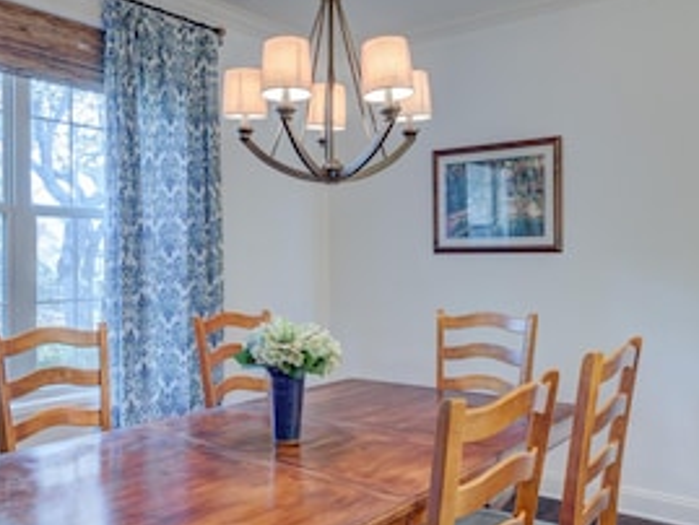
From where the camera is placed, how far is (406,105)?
8.07 feet

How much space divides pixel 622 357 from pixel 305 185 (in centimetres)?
292

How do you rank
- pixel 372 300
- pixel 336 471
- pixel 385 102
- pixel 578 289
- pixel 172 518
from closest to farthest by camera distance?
pixel 172 518, pixel 336 471, pixel 385 102, pixel 578 289, pixel 372 300

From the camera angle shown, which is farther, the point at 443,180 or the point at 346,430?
the point at 443,180

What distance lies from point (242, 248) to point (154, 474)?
2.53 meters

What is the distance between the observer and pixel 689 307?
372 cm

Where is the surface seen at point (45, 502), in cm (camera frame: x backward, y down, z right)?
(-157, 54, -68)

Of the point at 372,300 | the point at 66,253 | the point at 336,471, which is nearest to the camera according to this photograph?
the point at 336,471

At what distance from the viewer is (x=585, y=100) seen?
399cm

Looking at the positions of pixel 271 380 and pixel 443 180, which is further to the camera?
pixel 443 180

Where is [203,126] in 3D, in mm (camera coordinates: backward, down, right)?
(-3819, -721, -784)

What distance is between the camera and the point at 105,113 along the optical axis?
3396 millimetres

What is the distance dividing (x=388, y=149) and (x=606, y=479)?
3.08 metres

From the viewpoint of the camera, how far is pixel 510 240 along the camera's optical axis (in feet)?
13.9

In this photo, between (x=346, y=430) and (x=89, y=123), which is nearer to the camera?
(x=346, y=430)

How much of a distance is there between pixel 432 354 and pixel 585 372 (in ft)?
8.90

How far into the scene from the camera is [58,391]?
3.35m

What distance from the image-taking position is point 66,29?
128 inches

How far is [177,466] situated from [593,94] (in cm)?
305

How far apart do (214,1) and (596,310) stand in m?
2.66

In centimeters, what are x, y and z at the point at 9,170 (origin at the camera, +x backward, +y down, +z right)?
(-315, -41, -153)

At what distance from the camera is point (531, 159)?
4158 mm

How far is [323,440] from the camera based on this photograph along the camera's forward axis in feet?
7.05
